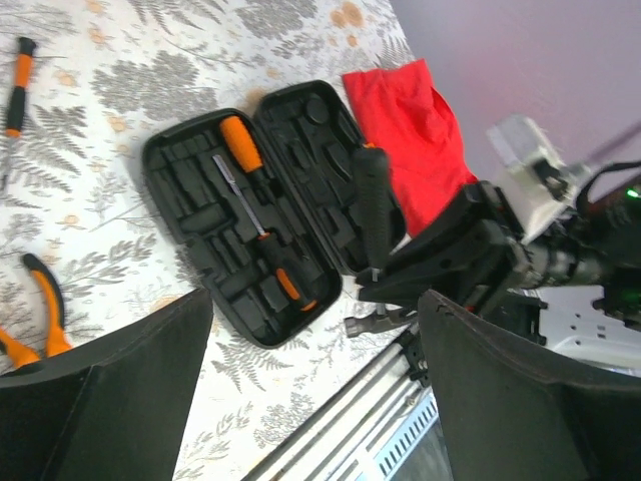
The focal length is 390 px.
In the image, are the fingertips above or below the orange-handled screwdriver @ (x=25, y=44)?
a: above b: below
b: below
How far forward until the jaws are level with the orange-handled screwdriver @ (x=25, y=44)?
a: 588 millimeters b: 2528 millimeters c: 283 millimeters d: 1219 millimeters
c: 283 millimeters
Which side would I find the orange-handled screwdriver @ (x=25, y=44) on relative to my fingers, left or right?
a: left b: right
a: left
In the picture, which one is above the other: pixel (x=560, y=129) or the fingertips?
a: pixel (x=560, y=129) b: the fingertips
a: pixel (x=560, y=129)
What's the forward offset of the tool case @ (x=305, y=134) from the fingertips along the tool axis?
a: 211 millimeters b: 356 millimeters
b: 356 millimeters
